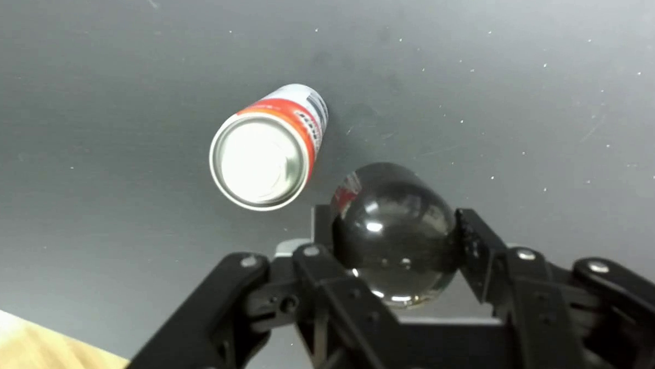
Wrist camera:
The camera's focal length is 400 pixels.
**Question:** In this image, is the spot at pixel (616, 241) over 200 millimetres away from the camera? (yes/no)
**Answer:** yes

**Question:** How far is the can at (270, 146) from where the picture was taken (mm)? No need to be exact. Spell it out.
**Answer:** one hundred eighty-seven millimetres

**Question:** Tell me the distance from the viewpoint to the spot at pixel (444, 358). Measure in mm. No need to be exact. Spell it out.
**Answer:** eighty-four millimetres

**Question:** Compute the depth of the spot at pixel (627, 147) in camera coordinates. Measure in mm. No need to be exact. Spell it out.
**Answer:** three hundred thirty millimetres

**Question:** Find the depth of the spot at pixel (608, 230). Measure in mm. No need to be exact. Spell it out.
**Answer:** three hundred fifty-six millimetres

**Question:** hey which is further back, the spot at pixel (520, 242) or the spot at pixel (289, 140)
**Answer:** the spot at pixel (520, 242)

